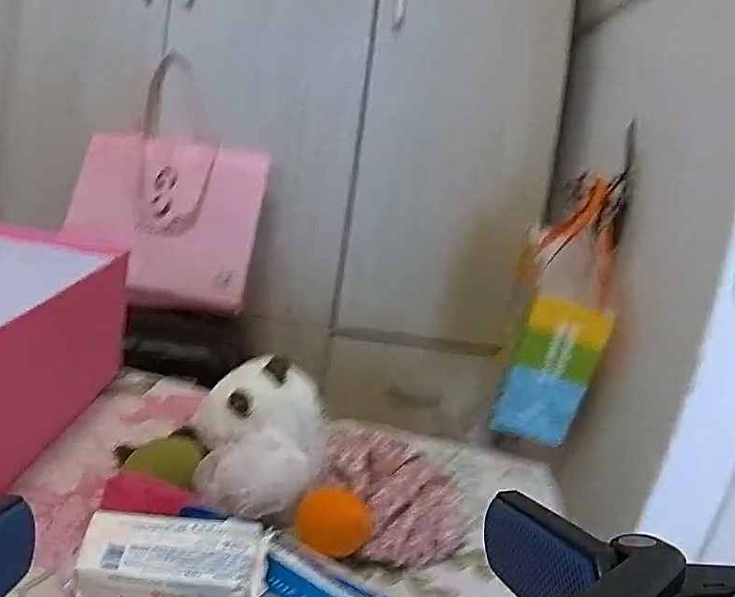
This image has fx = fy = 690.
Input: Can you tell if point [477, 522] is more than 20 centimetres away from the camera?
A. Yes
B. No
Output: A
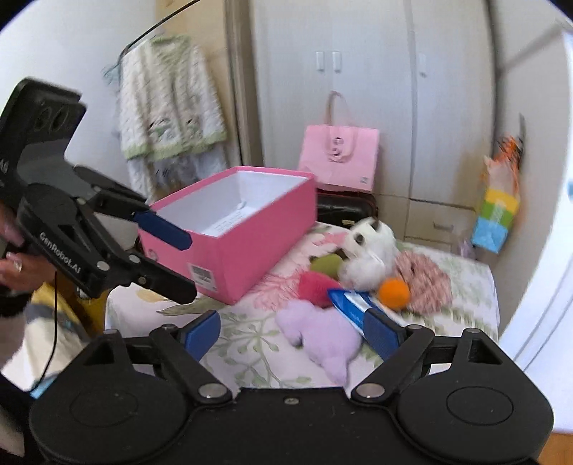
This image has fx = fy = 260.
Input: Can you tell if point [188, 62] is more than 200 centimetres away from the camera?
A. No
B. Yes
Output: A
